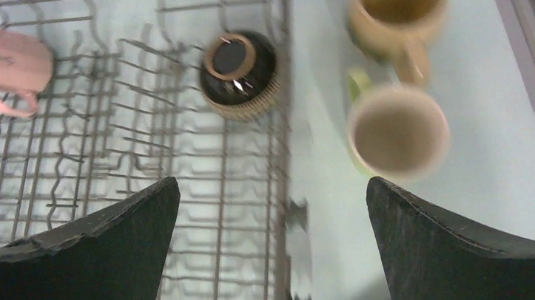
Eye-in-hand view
<question>Would rotating the camera to the right push the tan mug at column 396, row 1 further from the centre of view?</question>
<answer>no</answer>
<question>Suppose a haze effect is added that grows stronger toward the top of the picture; which of the light-green mug at column 398, row 131 or the tan mug at column 396, row 1 looks hazier?</question>
<answer>the tan mug</answer>
<question>Suppose the photo fades out column by column, beginning on the right. Is the tan mug at column 396, row 1 gone before the middle of the picture?</question>
<answer>yes</answer>
<question>Coming at the light-green mug at column 398, row 131 from the side opposite the gripper: is that from the left or right in the image?</question>
<answer>right</answer>
